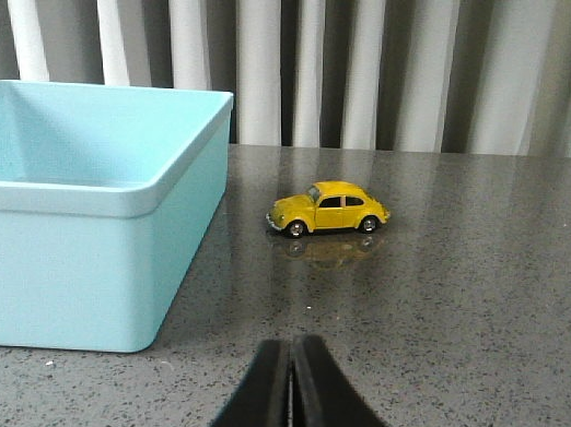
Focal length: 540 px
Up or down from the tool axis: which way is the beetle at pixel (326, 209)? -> To aim directly at the beetle at pixel (326, 209), the end effector must shift, in its own frame, down.
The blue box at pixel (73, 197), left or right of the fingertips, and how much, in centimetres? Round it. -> 11 centimetres to the left to line up with the blue box at pixel (73, 197).
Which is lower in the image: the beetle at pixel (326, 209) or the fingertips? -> In the image, the fingertips appear lower than the beetle at pixel (326, 209).
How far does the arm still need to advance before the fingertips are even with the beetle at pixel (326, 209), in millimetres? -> It's 349 millimetres.
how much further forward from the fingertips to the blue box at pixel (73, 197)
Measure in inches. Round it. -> Still 6 inches.
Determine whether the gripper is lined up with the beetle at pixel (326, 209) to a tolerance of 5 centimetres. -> no
